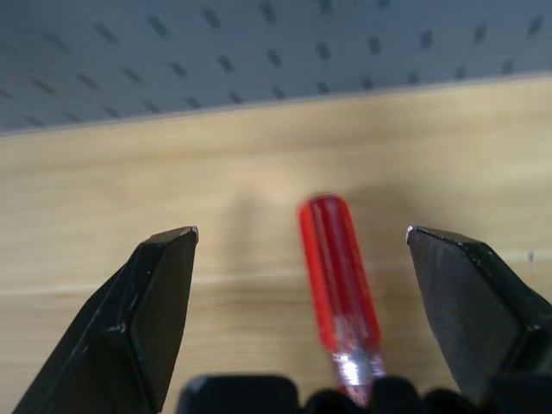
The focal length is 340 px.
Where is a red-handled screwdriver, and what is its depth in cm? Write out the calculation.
Location: (346, 315)
Opposite edges: (314, 307), (369, 294)
Span in the image = sqrt((369 - 314)**2 + (307 - 294)**2) = 57 px
True span ~ 1.9 cm
Distance = focal length * true span / span in the image = 340 * 1.9 / 57 = 11.3 cm
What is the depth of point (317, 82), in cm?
15.6
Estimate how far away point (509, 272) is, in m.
0.069
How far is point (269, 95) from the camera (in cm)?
16.4
